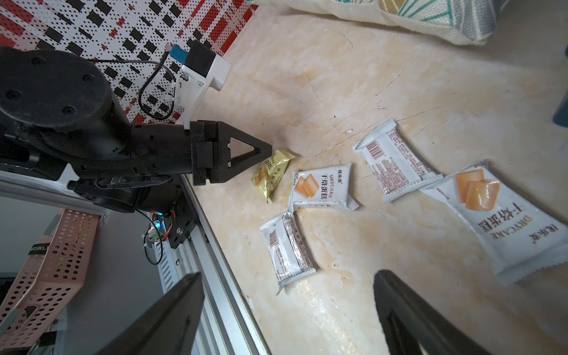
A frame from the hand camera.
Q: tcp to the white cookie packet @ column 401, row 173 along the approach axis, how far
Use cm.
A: Approx. 11.7 cm.
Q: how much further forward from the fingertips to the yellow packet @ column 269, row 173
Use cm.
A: Around 20.9 cm forward.
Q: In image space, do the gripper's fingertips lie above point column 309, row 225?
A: No.
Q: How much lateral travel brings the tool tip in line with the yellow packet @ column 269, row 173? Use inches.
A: Looks like 1.1 in left.
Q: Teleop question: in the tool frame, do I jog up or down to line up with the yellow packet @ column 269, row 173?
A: Move the gripper down.
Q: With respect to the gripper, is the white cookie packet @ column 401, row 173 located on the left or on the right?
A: Confirmed: right.
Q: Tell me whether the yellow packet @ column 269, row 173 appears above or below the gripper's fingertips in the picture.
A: In the picture, the yellow packet @ column 269, row 173 is above the gripper's fingertips.
